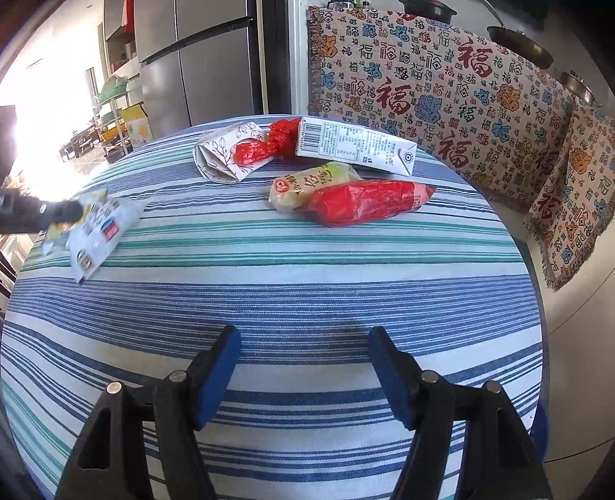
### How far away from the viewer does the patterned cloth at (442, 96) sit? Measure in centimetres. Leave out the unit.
49.0

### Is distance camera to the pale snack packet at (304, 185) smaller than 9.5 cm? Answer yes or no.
No.

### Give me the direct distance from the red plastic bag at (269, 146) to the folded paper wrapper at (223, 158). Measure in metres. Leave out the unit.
0.048

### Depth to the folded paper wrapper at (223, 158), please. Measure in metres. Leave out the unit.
0.204

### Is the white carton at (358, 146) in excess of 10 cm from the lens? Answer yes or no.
Yes.

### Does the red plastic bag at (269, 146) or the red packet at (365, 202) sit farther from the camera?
red plastic bag

